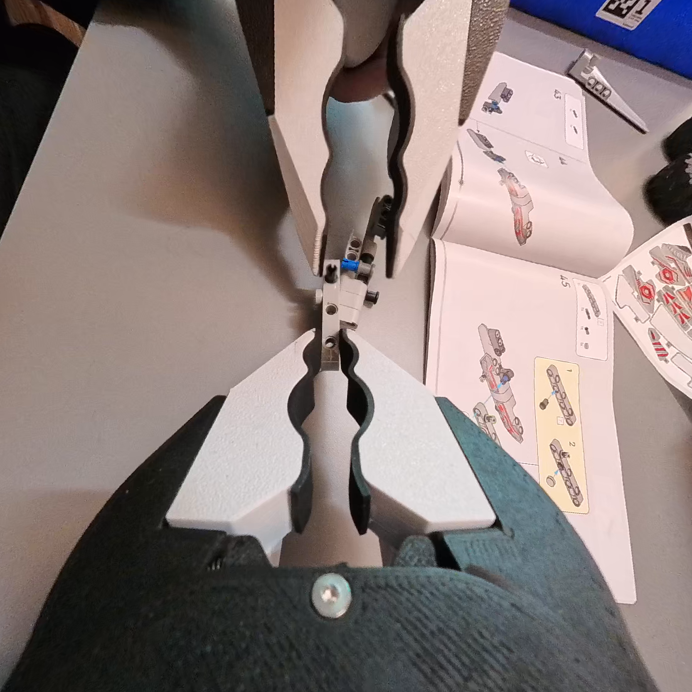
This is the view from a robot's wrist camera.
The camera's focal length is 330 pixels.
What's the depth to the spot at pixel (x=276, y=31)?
12.3 centimetres.
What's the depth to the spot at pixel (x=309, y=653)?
4.2 centimetres.
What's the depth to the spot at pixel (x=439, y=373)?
19.2 centimetres.
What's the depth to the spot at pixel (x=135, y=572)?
5.2 centimetres.
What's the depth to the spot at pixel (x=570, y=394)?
21.1 centimetres.
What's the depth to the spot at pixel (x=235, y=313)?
17.3 centimetres.
